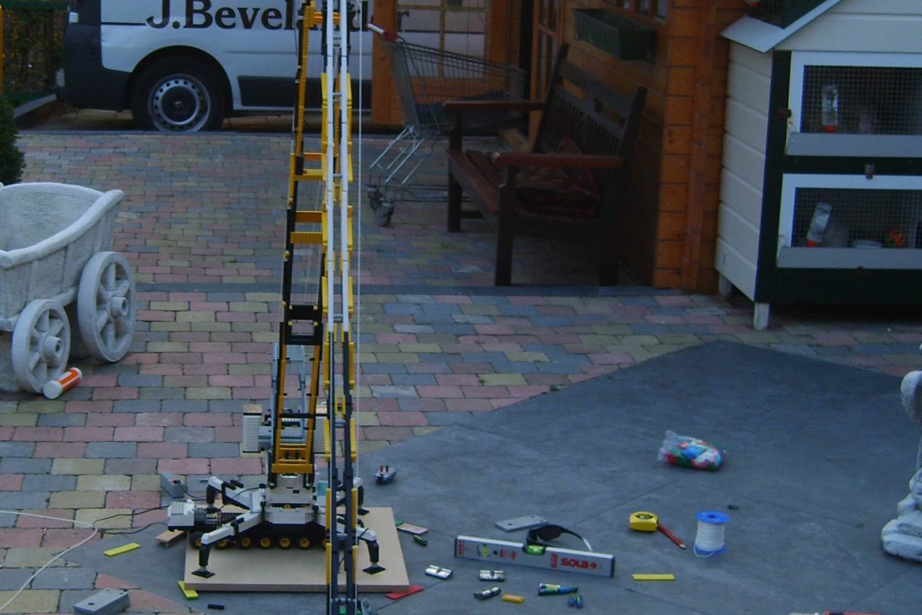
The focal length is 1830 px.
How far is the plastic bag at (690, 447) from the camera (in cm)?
542.6
